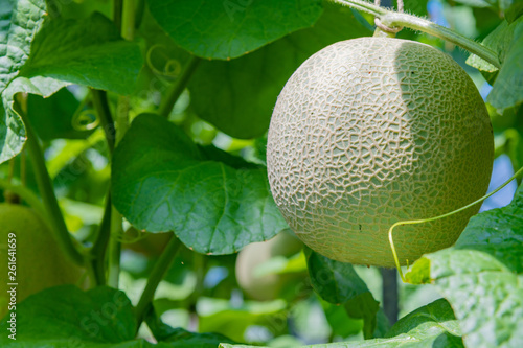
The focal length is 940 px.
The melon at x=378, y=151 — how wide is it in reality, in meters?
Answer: 0.140 m
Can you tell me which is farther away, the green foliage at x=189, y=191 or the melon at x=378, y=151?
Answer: the green foliage
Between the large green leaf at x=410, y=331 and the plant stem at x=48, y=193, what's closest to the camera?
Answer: the large green leaf
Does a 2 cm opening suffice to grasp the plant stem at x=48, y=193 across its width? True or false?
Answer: true
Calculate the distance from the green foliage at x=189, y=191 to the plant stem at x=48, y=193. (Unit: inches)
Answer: 5.3 in
